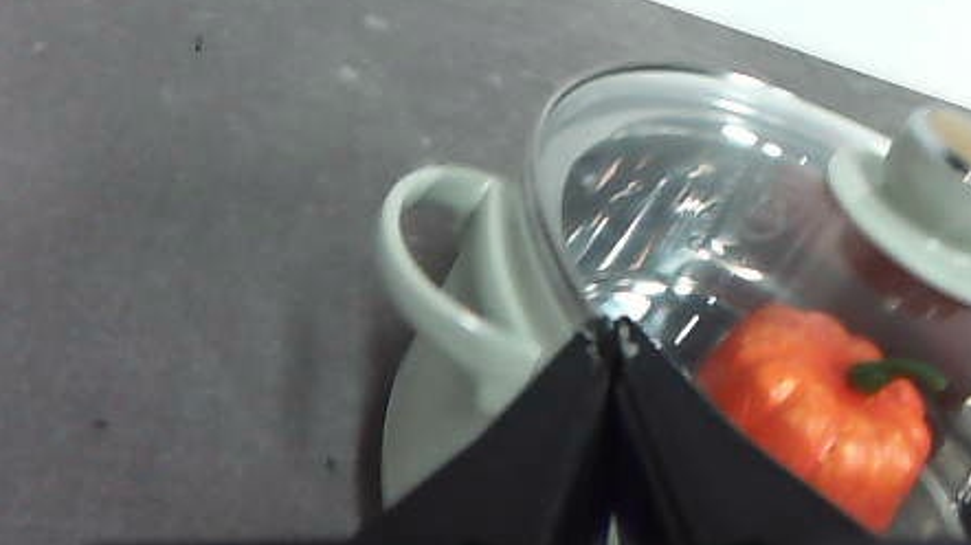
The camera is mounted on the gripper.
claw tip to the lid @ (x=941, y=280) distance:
0.16 m.
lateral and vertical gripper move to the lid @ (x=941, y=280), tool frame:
Right by 0.09 m and down by 0.06 m.
